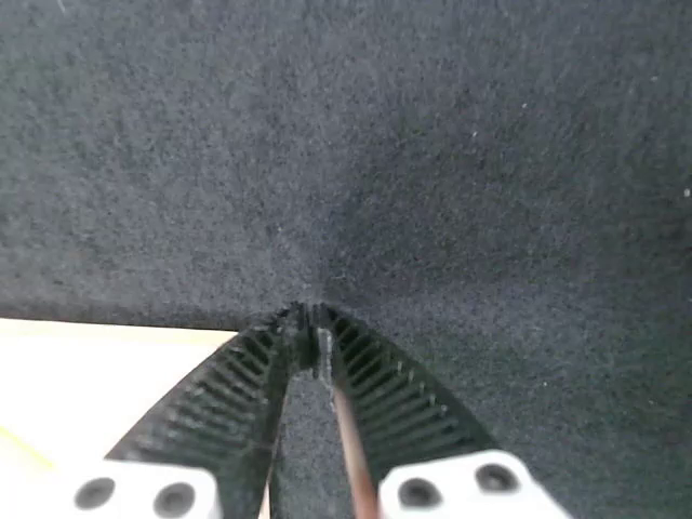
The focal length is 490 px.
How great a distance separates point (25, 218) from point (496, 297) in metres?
0.127

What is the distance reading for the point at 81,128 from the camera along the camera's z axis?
0.122 m

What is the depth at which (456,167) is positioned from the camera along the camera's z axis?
118mm

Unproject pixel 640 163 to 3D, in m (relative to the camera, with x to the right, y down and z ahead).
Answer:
(0.069, -0.020, 0.114)

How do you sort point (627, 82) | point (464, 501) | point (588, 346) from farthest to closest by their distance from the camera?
point (588, 346) > point (627, 82) > point (464, 501)

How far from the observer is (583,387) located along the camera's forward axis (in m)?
0.135

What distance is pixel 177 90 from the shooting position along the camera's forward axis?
4.61 inches

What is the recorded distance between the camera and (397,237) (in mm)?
125

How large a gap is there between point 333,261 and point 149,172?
0.052 meters

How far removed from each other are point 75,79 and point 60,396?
9.3 centimetres

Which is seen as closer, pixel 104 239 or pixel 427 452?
pixel 427 452

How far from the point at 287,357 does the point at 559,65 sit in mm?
89

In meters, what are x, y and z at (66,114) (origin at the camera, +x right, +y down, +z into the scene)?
(-0.067, -0.034, 0.122)

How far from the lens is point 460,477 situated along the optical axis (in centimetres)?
7.7

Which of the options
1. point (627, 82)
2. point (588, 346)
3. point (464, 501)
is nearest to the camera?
point (464, 501)

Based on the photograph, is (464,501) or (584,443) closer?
(464,501)

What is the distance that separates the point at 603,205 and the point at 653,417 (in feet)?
0.213

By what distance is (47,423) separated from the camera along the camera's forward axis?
6.04 inches

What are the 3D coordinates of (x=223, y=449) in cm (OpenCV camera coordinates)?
(-2.0, 3.4, 8.4)

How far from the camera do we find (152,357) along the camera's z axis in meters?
0.142

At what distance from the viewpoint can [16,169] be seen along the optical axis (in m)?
0.128

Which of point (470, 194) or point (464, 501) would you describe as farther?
point (470, 194)

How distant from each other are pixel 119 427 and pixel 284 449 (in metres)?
0.051
